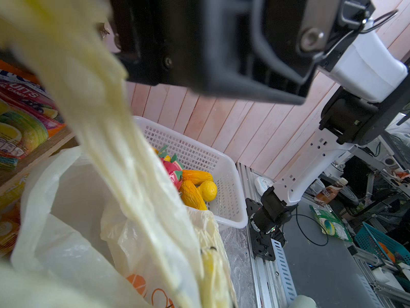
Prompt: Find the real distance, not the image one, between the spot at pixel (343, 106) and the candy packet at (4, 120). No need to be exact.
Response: 0.51 metres

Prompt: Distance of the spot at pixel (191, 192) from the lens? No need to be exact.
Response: 0.46 metres

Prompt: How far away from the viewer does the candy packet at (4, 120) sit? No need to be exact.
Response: 0.19 metres

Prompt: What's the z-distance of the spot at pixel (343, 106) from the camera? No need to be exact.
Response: 0.33 metres

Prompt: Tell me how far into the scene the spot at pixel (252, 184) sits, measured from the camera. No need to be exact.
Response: 0.73 metres

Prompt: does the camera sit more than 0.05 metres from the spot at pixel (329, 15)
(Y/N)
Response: Y

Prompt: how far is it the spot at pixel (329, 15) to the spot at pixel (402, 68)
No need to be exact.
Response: 0.33 metres

